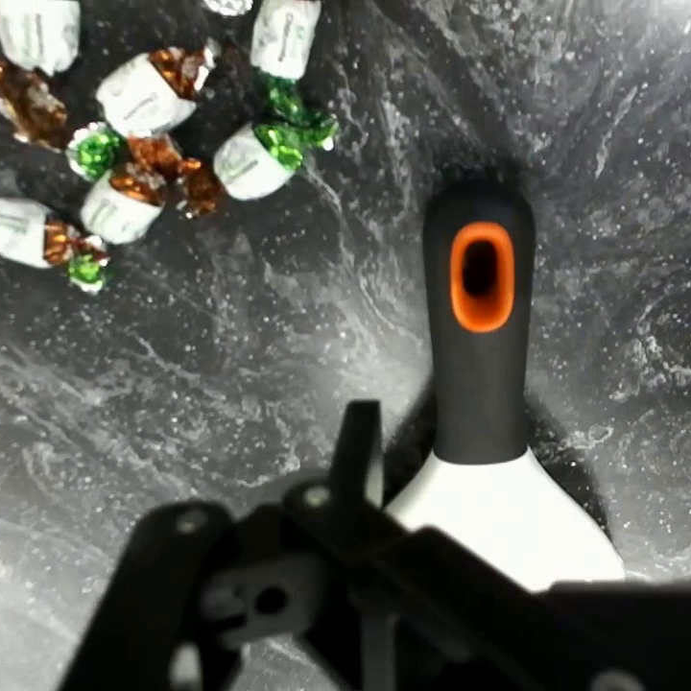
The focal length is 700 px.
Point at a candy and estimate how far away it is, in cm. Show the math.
Position in the image: (19, 228)
Edges: (10, 259), (31, 200)
Apparent span = √((31 − 10)² + (259 − 200)²) = 63 px
True span ≈ 2.0 cm
Distance = focal length × true span / apparent span = 700 × 2.0 / 63 = 22.2 cm
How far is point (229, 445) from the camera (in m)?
0.290
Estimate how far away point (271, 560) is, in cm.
11.1
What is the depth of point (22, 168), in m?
0.224
